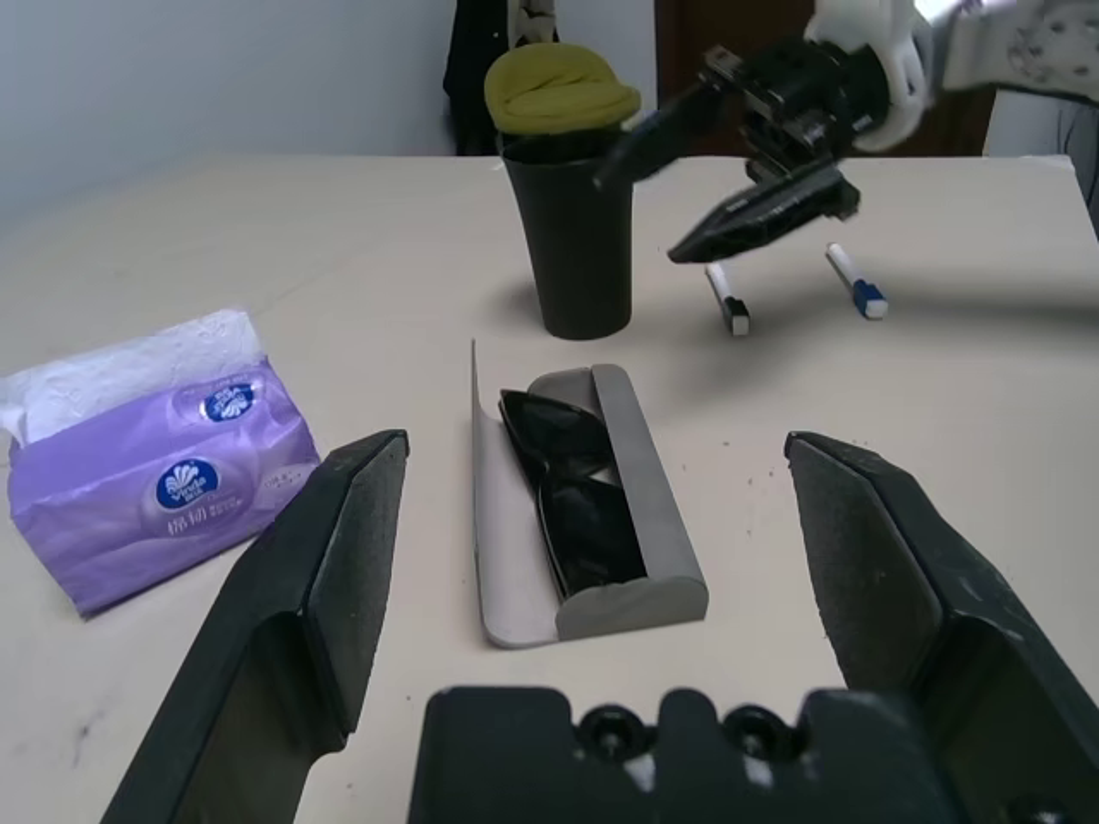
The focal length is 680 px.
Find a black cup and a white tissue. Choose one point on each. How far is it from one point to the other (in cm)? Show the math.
Black cup: at (574, 222), depth ≈ 38.4 cm
White tissue: at (55, 395), depth ≈ 28.9 cm
Gap in the image plane ≈ 24.9 cm
Depth gap = 38.4 − 28.9 = 9.5 cm
Total distance = √(gap in the image plane² + depth gap²) = √(24.9² + 9.5²) = 26.7 cm
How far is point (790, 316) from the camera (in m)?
0.427
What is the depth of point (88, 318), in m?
0.568
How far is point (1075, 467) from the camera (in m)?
0.285
